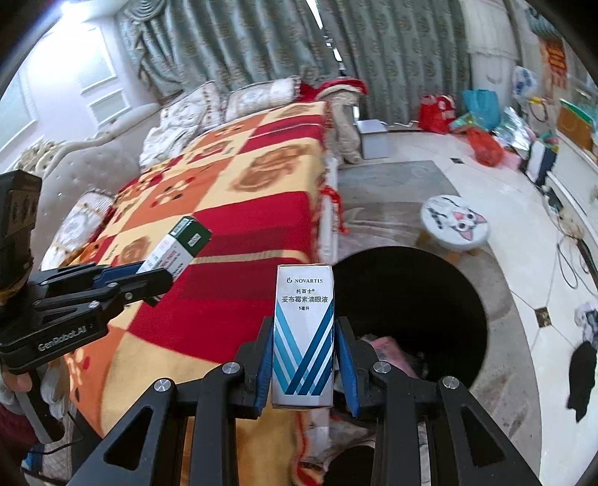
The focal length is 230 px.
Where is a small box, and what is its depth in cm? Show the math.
Pixel: (304, 307)
Opposite edges: (274, 336), (333, 336)
Span in pixels = 333 − 274 = 59 px
True span ≈ 2.7 cm
Distance from the camera = focal length × true span ÷ span in pixels = 230 × 2.7 ÷ 59 = 10.5 cm
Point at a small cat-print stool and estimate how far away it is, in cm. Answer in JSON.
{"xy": [449, 221], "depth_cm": 64.7}
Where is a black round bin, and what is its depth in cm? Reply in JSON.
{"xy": [406, 294], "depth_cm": 27.0}
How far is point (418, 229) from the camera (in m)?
0.873
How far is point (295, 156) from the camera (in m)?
0.452
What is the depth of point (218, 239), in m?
0.331
